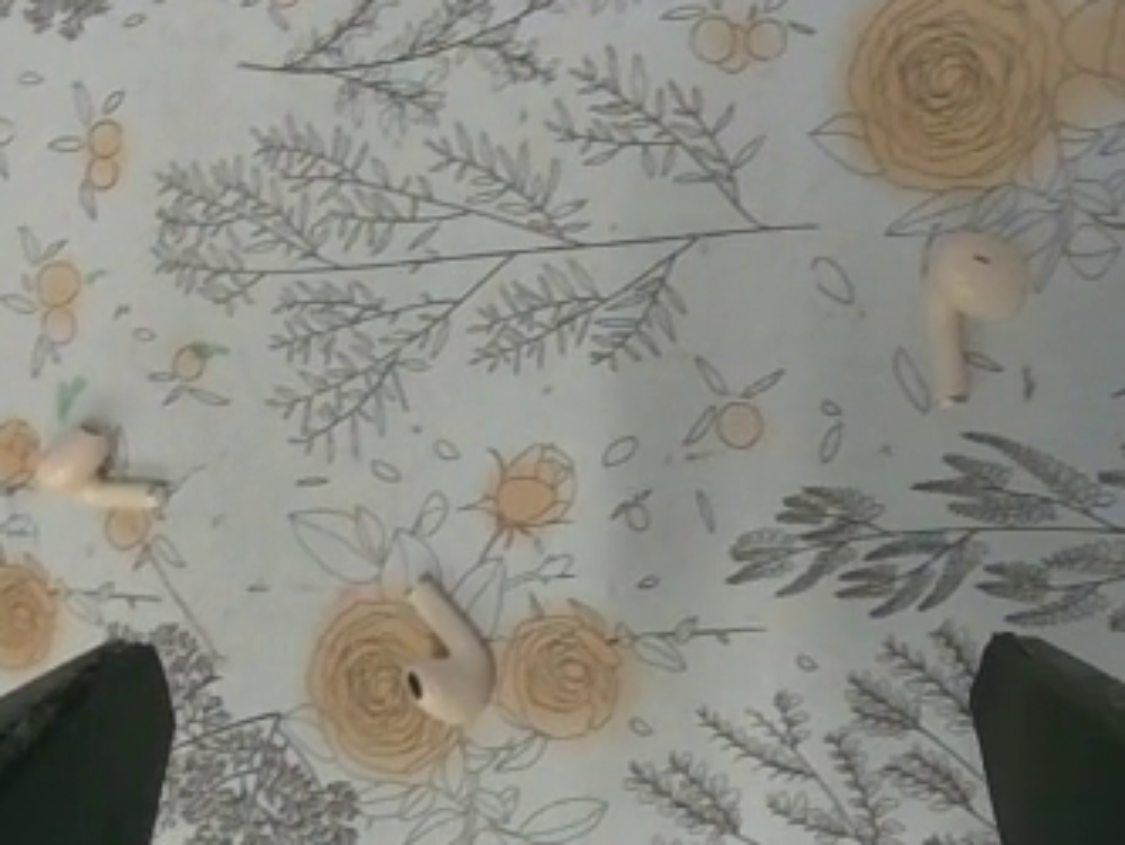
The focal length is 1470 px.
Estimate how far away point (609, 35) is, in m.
0.300
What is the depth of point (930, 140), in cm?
27.7
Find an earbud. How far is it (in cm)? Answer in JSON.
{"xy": [451, 687], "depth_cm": 30.9}
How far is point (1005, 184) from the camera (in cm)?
27.3
